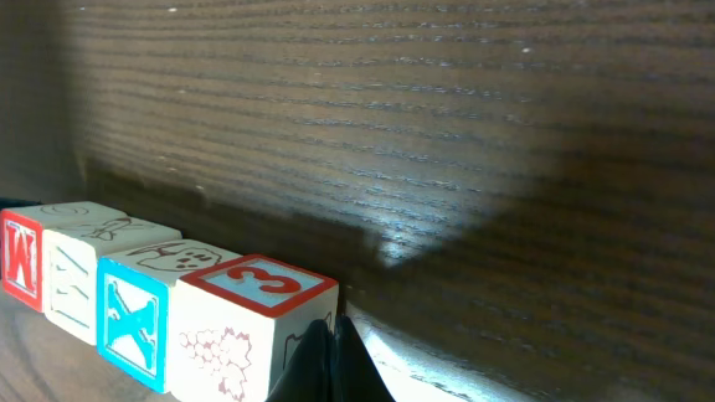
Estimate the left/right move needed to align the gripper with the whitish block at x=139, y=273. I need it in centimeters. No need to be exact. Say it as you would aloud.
Four centimetres to the left.
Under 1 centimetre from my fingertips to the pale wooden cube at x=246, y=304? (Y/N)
N.
